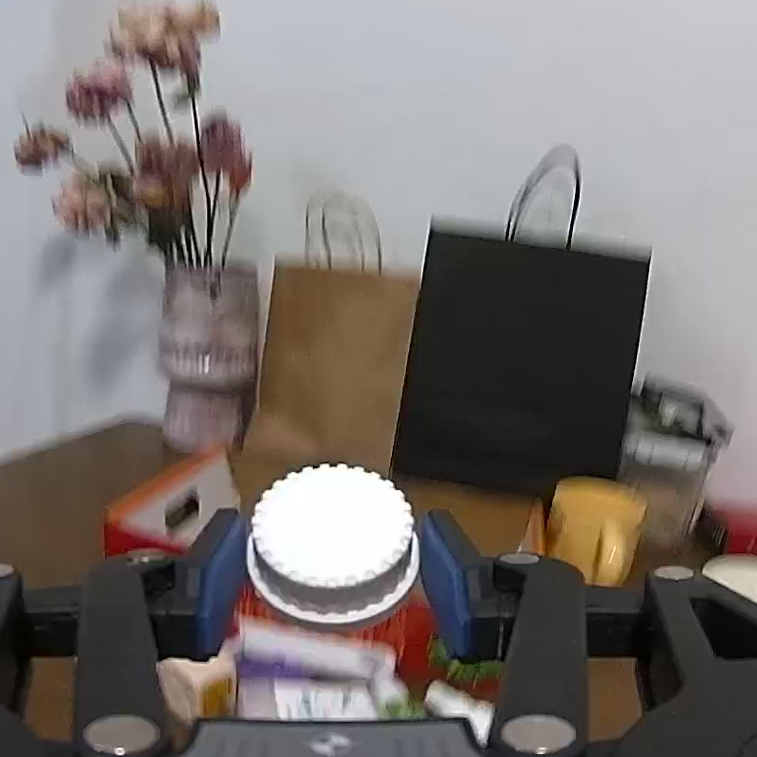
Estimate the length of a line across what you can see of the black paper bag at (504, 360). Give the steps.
True size ≈ 25.3 cm
Opposite edges: (410, 345), (632, 381)
Size in pixels = √((632 - 410)² + (381 - 345)²) = 225 px
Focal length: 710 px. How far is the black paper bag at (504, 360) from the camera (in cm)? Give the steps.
Depth = focal length × true size / size in pixels = 710 × 25.3 / 225 = 79.8 cm
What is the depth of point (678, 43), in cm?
74.2
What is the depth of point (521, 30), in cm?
81.0
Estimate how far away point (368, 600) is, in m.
0.135
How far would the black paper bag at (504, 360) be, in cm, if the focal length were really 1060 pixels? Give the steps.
Depth = focal length × true size / size in pixels = 1060 × 25.3 / 225 = 119.2 cm
